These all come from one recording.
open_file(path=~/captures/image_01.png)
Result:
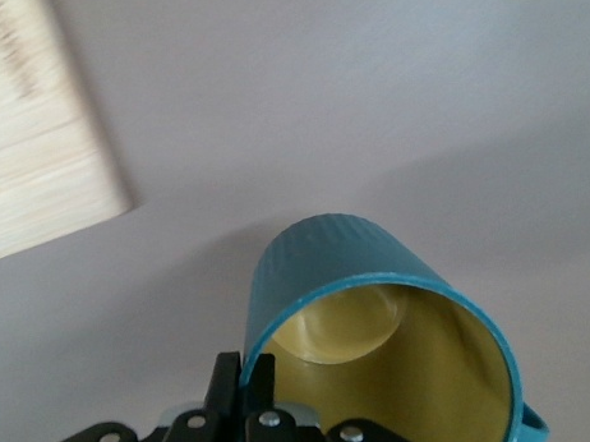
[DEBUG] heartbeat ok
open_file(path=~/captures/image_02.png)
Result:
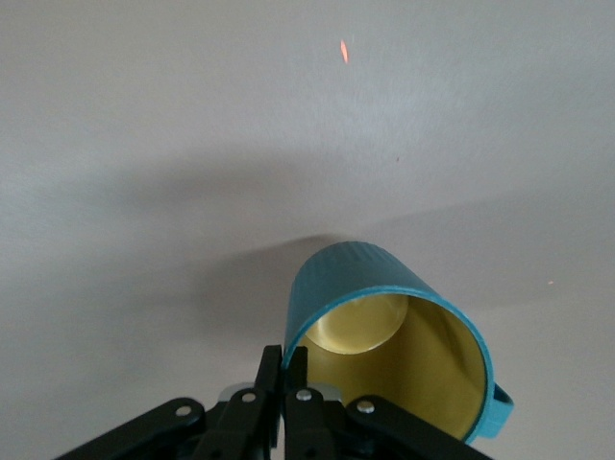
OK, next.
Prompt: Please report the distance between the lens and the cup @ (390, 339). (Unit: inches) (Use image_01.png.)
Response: 9.1 in

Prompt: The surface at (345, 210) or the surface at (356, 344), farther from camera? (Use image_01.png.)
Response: the surface at (345, 210)

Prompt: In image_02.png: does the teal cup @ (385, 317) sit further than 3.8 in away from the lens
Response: yes

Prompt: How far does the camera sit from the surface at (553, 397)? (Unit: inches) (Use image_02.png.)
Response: 11.7 in

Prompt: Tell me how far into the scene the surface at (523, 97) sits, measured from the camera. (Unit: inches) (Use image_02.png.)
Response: 9.7 in

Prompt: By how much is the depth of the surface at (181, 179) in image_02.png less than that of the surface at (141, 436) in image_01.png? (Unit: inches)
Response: 3.9 in

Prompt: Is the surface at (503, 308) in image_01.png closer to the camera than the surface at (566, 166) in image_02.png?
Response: no

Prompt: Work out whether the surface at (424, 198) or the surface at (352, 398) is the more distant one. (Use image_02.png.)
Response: the surface at (424, 198)

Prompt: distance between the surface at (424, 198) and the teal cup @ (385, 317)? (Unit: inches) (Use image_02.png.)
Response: 3.5 in

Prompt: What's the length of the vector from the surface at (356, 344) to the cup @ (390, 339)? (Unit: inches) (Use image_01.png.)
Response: 0.6 in

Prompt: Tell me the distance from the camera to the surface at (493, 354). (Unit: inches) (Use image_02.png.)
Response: 11.3 in

